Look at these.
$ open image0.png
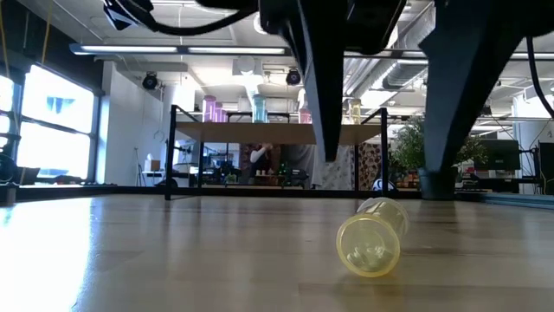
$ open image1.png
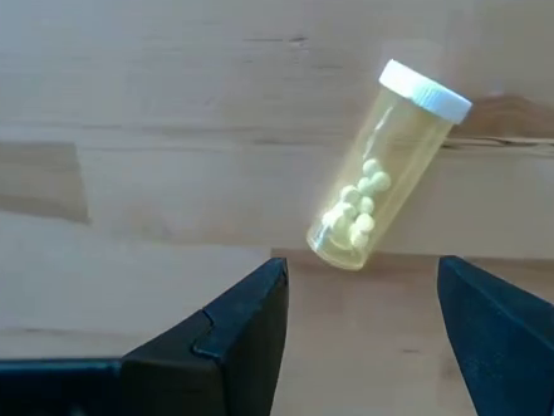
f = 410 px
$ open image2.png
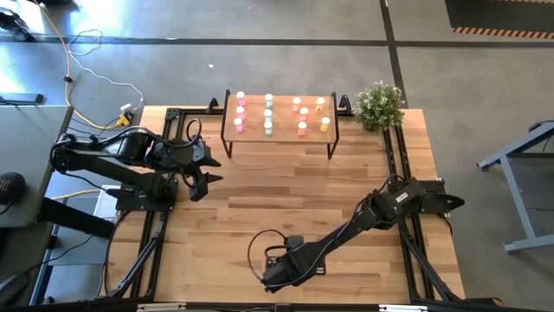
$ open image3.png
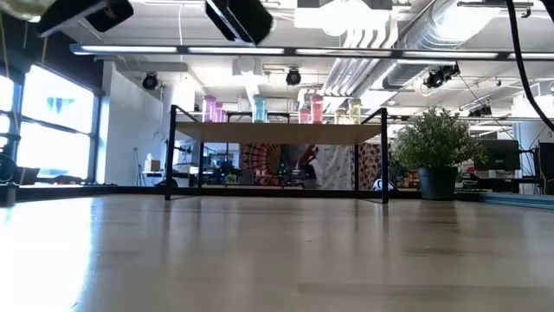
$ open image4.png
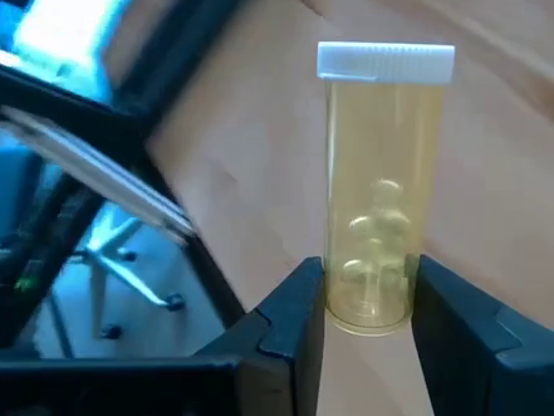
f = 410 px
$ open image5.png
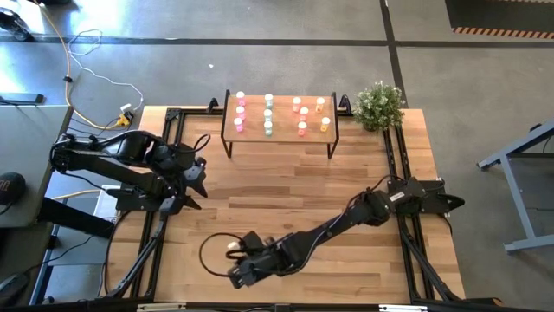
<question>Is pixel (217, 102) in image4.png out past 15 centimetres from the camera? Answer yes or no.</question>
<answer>Yes</answer>
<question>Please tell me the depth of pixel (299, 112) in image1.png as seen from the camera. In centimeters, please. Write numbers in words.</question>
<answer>Thirteen centimetres</answer>
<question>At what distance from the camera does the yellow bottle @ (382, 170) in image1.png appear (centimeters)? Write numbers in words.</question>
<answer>Thirteen centimetres</answer>
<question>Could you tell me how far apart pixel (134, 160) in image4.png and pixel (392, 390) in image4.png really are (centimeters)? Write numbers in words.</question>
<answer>Thirty centimetres</answer>
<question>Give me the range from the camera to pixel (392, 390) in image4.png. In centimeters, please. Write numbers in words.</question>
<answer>Twenty-one centimetres</answer>
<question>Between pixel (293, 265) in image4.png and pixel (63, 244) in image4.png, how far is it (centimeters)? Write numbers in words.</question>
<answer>Twenty-seven centimetres</answer>
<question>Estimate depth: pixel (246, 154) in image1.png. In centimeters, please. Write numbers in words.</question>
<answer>Fourteen centimetres</answer>
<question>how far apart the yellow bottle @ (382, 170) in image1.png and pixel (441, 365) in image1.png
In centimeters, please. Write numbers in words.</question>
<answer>Nine centimetres</answer>
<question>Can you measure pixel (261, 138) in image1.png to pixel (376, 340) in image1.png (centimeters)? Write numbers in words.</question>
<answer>Nine centimetres</answer>
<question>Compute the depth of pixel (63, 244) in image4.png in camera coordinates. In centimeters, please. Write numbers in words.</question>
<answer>Forty-three centimetres</answer>
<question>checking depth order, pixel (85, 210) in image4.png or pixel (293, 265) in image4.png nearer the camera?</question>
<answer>Pixel (293, 265) in image4.png</answer>
